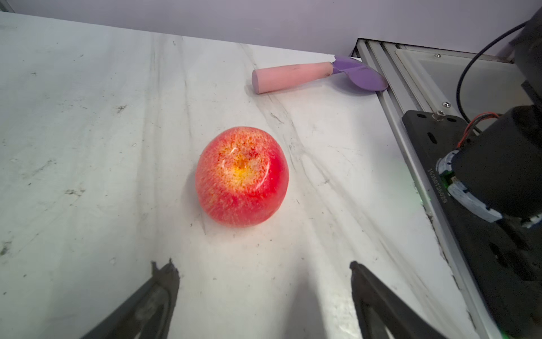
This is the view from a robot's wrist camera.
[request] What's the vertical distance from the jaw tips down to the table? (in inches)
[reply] 1.2 in
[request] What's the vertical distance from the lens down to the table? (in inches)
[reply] 5.4 in
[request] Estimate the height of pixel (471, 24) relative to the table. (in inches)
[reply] 1.6 in
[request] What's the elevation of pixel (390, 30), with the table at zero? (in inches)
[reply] 0.8 in
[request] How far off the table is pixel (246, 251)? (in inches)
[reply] 0.0 in
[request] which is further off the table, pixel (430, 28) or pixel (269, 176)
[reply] pixel (269, 176)
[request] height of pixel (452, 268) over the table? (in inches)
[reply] 0.0 in
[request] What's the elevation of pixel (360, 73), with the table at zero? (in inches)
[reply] 0.8 in
